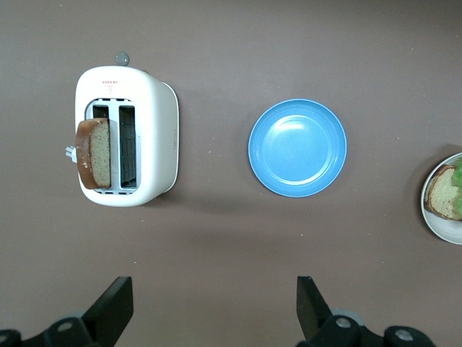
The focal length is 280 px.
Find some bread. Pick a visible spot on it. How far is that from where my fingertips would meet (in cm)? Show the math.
Where the fingertips would meet: at (215, 282), depth ≈ 16.4 cm
Bread: at (92, 140), depth ≈ 38.5 cm
Forward = object depth − fingertip depth = 38.5 − 16.4 = 22.1 cm
Right of the fingertips ≈ -18.5 cm
Down from the fingertips ≈ -11.2 cm
Distance = √(forward² + right² + down²) = √(22.1² + (-18.5)² + (-11.2)²) = 30.9 cm
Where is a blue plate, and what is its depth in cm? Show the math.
Position in the image: (297, 142)
Edges: (262, 183), (332, 113)
Size in pixels = √((332 − 262)² + (183 − 113)²) = 99 px
True size ≈ 19.6 cm
Distance = focal length × true size / size in pixels = 280 × 19.6 / 99 = 55.4 cm
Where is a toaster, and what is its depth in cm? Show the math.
Position in the image: (138, 104)
Edges: (127, 66), (127, 206)
Size in pixels = 206 − 66 = 140 px
True size ≈ 21.6 cm
Distance = focal length × true size / size in pixels = 280 × 21.6 / 140 = 43.2 cm
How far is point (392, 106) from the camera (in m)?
0.568
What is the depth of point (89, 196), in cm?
45.1
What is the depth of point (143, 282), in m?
0.640
